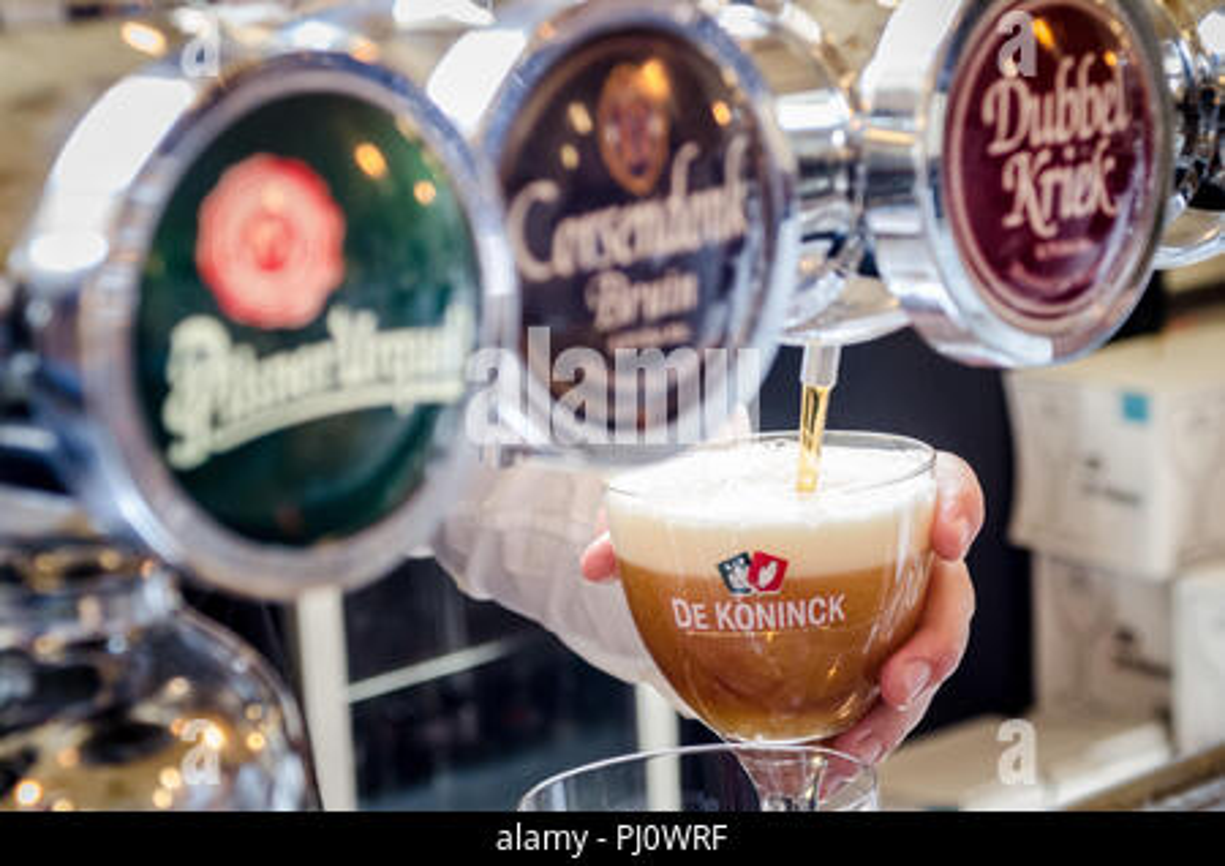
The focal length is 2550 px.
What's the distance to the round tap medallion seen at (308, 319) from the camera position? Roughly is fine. 50 centimetres.
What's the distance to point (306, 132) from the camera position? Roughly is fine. 50 centimetres.
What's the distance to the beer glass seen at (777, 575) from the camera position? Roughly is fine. 70 centimetres.
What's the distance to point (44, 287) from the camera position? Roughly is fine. 47 centimetres.
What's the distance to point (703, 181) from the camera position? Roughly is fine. 58 centimetres.
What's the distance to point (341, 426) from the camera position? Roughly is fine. 51 centimetres.
